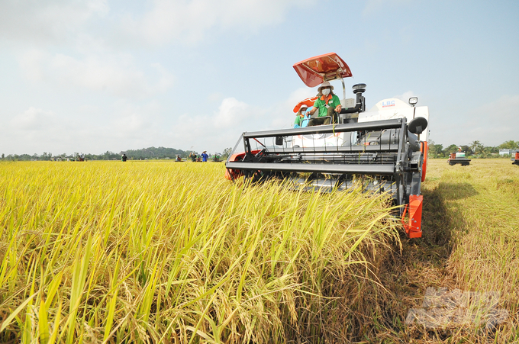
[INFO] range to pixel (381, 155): 129 inches
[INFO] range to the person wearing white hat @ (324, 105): 182 inches
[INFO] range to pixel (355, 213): 92 inches
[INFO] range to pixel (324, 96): 183 inches
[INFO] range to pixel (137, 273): 67 inches
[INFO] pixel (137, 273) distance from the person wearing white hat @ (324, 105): 153 inches
